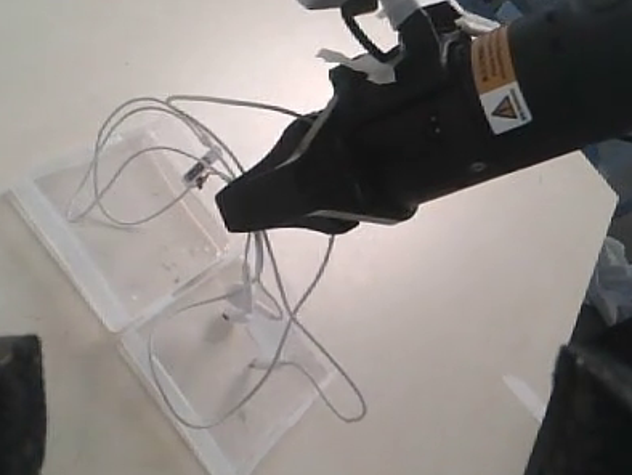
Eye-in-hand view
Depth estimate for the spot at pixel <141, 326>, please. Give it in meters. 0.408 meters
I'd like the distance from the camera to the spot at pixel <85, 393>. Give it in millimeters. 375 millimeters
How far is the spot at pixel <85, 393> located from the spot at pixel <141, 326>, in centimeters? 4.7 centimeters
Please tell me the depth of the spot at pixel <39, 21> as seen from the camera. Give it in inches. 18.2 inches
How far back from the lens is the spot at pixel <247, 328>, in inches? 17.9 inches
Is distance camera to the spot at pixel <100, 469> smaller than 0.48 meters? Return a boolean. True
